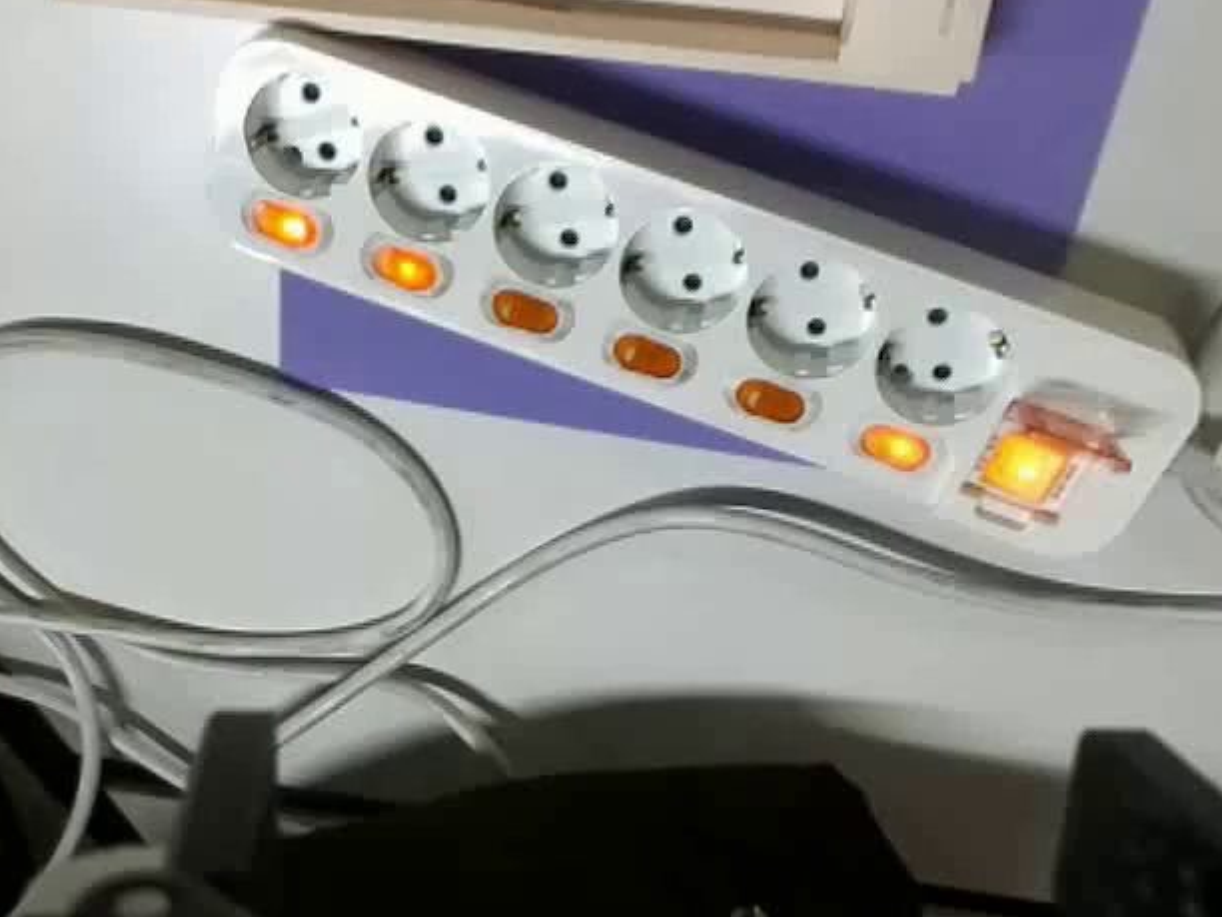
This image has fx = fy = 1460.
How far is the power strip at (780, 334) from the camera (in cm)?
45.3
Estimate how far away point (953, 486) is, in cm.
47.1
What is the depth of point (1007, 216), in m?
0.458
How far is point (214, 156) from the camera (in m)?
0.473
